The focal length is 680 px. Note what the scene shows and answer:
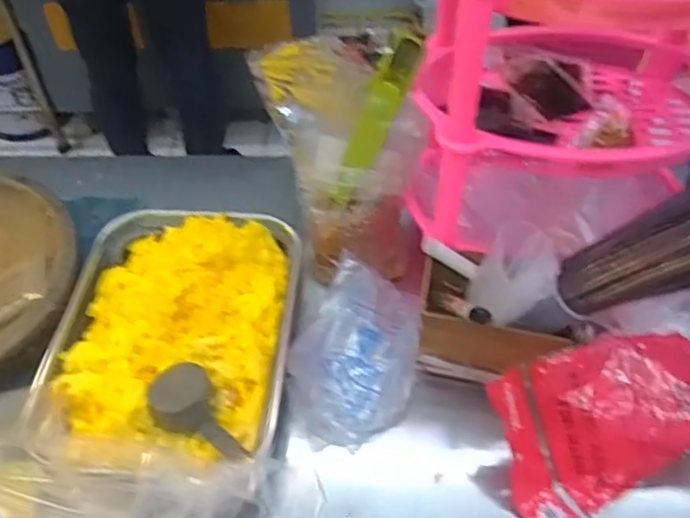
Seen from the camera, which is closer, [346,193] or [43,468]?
[43,468]

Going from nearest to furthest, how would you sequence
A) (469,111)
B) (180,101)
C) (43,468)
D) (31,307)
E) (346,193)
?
(43,468)
(469,111)
(31,307)
(346,193)
(180,101)

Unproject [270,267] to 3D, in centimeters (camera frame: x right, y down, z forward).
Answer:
(-7.5, 0.8, 68.6)

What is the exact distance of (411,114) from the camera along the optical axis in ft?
2.098

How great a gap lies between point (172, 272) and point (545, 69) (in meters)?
0.418

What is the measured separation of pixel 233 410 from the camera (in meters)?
0.580

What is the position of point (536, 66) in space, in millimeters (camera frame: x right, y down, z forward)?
(188, -189, 669)

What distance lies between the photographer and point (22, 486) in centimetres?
39.5

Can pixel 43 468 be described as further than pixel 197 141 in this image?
No

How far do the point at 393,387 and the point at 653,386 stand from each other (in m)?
0.217

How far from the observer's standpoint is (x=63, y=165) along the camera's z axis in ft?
2.691

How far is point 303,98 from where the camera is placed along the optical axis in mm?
659

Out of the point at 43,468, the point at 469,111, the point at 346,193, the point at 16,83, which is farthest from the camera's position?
the point at 16,83

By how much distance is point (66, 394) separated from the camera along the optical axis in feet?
1.913

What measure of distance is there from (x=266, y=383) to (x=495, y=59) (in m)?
0.400

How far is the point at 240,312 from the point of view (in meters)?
0.635

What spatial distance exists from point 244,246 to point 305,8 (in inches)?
50.97

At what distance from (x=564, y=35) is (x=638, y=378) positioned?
0.309 metres

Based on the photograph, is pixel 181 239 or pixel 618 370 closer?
pixel 618 370

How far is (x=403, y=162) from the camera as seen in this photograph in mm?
665

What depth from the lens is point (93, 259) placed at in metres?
0.674

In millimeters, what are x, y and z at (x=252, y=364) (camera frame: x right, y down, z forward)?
(-82, 93, 599)

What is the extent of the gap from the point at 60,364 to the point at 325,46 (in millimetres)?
374
